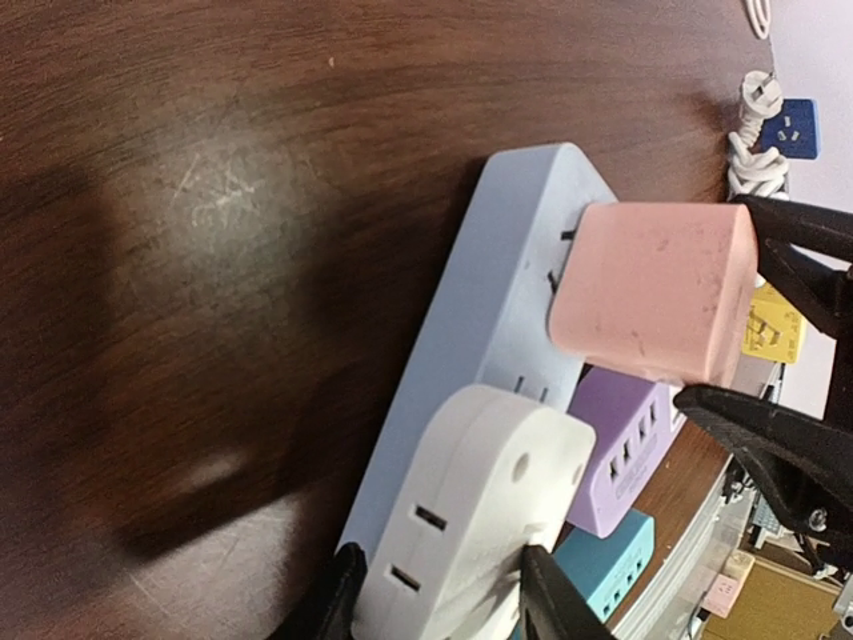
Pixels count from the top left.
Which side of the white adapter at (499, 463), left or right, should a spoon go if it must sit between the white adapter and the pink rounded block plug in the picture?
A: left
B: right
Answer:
B
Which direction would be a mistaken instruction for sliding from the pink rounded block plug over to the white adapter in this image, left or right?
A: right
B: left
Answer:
A
